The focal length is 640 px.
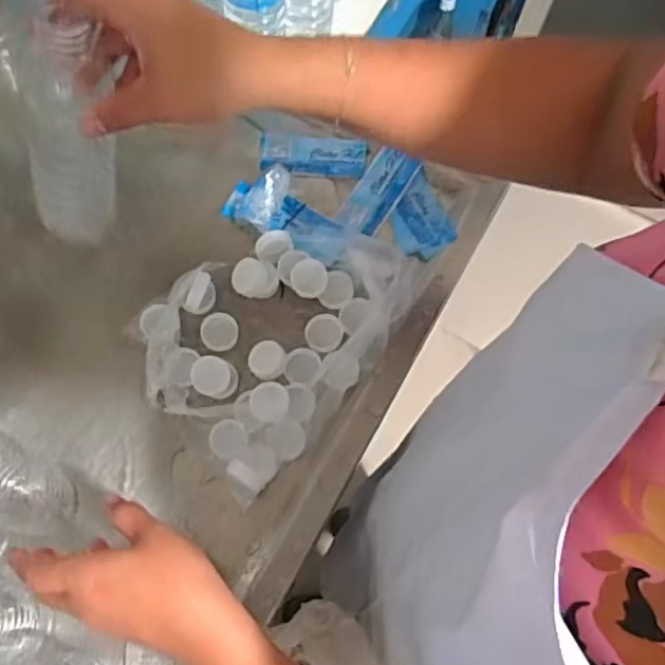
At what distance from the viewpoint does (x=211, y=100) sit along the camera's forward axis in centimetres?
40.8

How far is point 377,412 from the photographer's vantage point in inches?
20.92

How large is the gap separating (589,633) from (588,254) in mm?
176

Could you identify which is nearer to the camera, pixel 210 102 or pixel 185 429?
pixel 210 102

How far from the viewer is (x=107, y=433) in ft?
1.650

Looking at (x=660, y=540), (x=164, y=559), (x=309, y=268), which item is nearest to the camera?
(x=660, y=540)

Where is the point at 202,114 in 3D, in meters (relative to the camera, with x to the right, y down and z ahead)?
(-0.081, -0.126, 0.413)

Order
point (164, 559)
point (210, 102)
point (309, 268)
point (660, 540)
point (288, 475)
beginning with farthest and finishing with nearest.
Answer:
1. point (309, 268)
2. point (288, 475)
3. point (210, 102)
4. point (164, 559)
5. point (660, 540)

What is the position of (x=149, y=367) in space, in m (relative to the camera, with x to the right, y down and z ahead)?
(-0.153, 0.032, 0.522)

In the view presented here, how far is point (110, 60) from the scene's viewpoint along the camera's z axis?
1.454 ft

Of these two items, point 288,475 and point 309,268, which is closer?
point 288,475

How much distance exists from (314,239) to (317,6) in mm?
238

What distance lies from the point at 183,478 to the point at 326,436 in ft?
0.395

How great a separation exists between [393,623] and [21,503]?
305 millimetres

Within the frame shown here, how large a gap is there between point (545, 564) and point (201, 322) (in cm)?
40.0

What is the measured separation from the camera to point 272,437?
50.4 cm

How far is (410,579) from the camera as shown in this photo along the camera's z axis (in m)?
0.332

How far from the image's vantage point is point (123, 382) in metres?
0.525

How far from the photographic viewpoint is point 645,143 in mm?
376

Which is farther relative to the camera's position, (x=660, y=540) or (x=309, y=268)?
(x=309, y=268)

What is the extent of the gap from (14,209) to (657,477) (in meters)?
0.779

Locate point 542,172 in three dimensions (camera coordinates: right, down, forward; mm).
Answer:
(130, -95, 444)

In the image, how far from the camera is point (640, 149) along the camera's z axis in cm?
38.0
